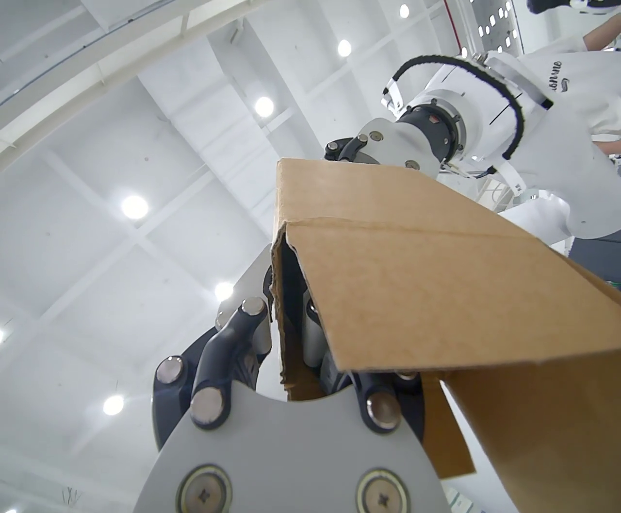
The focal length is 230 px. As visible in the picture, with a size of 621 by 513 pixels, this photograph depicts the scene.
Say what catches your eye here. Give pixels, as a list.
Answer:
- carton [437, 291]

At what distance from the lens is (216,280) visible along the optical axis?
652.5cm

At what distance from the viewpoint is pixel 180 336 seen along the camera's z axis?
6.61 m

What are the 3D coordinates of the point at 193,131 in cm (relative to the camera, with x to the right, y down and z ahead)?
(-221.9, -255.1, 484.8)

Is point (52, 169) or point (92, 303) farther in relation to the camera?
point (92, 303)

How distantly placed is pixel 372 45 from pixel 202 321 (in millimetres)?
8893

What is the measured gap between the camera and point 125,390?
6450 mm

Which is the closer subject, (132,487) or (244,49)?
(244,49)

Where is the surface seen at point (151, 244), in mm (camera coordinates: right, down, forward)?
(-3656, -206, 5768)

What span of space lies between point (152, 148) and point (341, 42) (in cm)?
529.0

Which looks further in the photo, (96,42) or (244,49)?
(244,49)

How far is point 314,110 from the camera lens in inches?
220.92

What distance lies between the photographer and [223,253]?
6.40 metres

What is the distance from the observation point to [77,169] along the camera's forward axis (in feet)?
16.12

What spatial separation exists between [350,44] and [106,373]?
35.477ft

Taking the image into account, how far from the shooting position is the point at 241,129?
5097 millimetres

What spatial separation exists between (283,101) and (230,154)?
2004 millimetres

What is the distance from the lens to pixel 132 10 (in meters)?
4.14
